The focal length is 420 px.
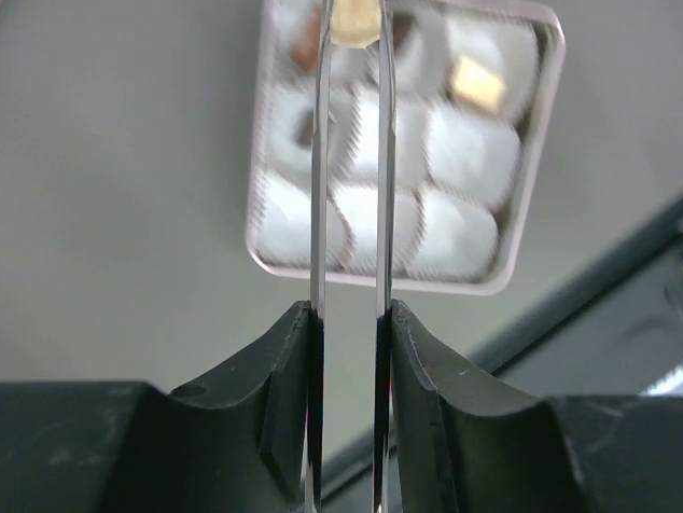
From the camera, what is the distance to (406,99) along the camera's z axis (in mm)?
279

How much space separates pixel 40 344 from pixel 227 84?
241mm

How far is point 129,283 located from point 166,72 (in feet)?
0.51

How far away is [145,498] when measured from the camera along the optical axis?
0.097ft

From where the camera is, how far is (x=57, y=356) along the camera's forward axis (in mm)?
324

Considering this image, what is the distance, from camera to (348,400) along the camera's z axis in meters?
0.37

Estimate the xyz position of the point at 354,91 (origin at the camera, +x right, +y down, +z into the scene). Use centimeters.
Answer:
(0.9, -10.8, 27.3)

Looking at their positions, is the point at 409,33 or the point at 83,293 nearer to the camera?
the point at 409,33

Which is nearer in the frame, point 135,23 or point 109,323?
point 135,23

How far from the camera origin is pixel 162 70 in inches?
11.14

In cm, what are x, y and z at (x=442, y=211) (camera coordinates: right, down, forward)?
(7.3, -3.2, 30.4)

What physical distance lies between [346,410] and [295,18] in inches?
12.08

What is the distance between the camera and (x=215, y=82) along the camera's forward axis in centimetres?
28.9

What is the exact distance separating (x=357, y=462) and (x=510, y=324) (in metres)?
0.19

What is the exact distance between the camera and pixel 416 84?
287mm

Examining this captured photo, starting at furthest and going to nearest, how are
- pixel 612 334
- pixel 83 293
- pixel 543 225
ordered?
pixel 612 334, pixel 543 225, pixel 83 293

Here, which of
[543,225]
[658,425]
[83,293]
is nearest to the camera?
[658,425]

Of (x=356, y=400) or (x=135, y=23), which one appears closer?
(x=135, y=23)

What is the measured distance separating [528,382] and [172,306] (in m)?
0.32

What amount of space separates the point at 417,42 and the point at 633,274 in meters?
0.28

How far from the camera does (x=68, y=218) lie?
11.78 inches

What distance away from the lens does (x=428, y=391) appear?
72 mm

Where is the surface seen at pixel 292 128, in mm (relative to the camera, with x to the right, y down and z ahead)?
(-33, -85, 281)
